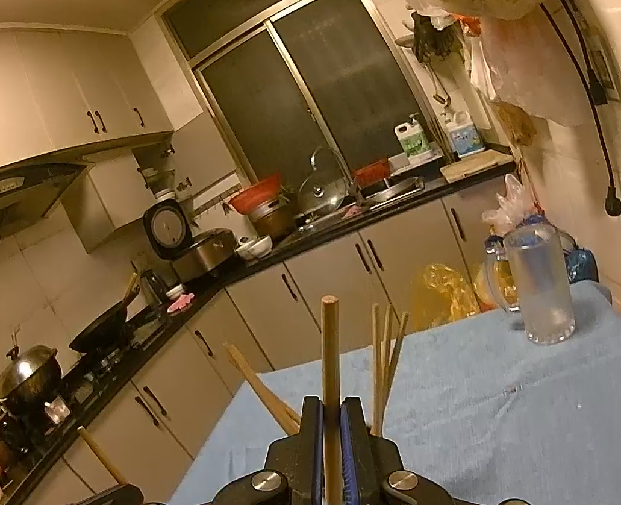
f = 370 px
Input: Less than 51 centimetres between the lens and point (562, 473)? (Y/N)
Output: Y
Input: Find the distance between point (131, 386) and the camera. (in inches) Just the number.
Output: 43.2
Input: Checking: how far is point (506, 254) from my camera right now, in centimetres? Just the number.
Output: 44.8
